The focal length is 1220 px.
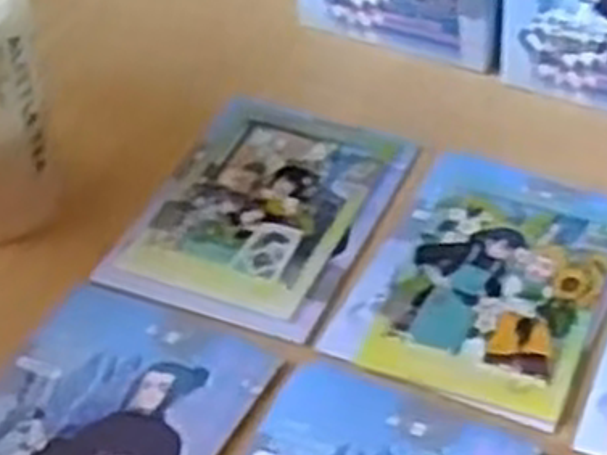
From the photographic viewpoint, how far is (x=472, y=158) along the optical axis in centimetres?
61.5

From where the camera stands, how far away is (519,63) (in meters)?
0.639

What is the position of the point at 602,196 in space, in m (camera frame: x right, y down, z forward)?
(0.146, -0.015, 0.585)

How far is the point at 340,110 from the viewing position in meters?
0.678

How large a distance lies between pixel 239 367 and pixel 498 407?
0.112m

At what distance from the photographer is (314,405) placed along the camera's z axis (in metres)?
0.507

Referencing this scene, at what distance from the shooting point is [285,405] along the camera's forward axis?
51.0 centimetres

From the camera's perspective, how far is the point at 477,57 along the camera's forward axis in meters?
0.656

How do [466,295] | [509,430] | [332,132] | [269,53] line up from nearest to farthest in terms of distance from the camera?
[509,430]
[466,295]
[332,132]
[269,53]

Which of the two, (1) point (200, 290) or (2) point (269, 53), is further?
(2) point (269, 53)

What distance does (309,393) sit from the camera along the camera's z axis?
0.512 metres

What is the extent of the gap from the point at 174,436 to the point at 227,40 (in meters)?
0.300

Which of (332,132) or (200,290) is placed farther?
(332,132)

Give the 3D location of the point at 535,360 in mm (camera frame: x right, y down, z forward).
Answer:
(99, 57, 516)

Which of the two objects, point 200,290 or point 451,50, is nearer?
point 200,290

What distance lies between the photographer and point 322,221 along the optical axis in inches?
23.03

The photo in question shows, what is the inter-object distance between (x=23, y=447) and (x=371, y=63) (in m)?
0.310

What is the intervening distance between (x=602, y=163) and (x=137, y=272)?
0.235 metres

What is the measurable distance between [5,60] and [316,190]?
6.31 inches

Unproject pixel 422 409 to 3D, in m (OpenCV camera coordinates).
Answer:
(0.049, 0.074, 0.500)

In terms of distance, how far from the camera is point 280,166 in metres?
0.615

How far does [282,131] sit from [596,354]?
210 millimetres

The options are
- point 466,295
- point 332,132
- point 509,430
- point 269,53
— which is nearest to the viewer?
point 509,430
